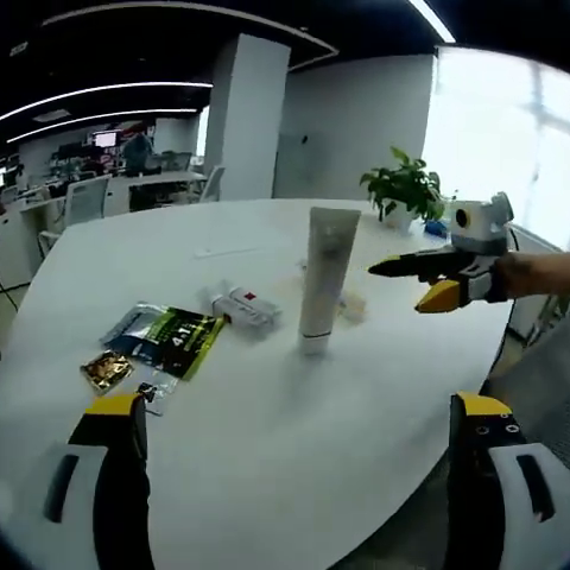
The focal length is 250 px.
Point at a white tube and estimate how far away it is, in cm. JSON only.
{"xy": [323, 280], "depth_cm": 27.1}
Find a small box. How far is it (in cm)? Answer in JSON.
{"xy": [247, 308], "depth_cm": 34.9}
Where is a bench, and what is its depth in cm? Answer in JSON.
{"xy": [271, 475], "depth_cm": 17.5}
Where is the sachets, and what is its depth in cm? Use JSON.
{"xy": [169, 337], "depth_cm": 30.4}
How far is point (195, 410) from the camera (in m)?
0.223
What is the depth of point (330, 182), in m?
3.168
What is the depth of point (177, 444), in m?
0.183
